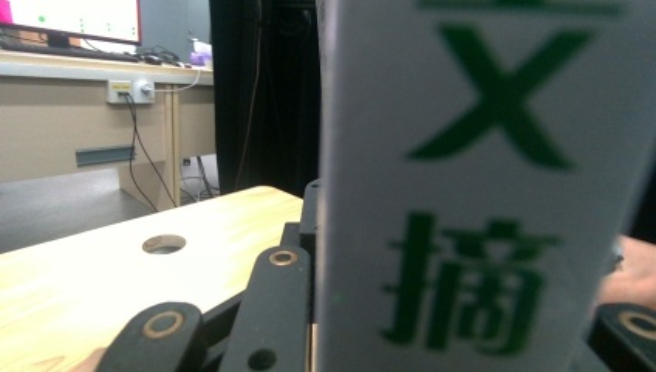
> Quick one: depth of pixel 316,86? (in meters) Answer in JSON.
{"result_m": 1.52}
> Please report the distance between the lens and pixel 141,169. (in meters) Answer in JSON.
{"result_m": 1.60}
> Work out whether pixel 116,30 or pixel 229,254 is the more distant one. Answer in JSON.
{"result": "pixel 116,30"}
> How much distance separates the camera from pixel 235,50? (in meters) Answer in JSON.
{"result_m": 1.38}
